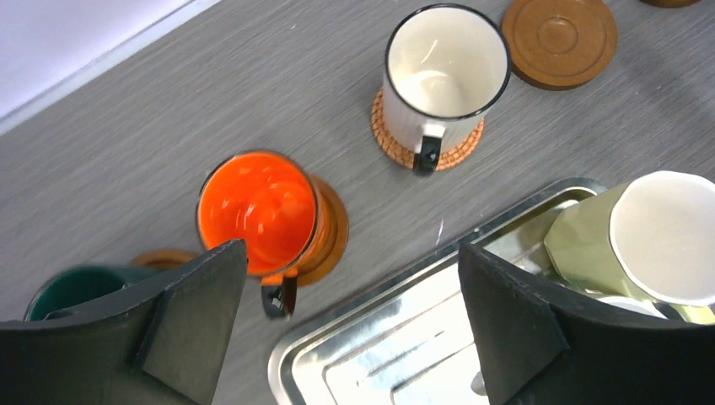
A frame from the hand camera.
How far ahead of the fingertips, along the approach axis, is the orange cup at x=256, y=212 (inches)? around 5.0 in
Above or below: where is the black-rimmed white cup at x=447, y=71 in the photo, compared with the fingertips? above
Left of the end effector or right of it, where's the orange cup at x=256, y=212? left
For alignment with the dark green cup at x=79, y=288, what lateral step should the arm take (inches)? left: 7.9 in
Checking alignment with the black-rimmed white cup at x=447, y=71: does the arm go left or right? right
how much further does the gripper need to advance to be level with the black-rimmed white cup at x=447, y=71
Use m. around 0.206 m
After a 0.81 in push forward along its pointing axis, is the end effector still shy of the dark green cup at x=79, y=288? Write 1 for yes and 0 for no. 1
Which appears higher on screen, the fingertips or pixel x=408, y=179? pixel x=408, y=179
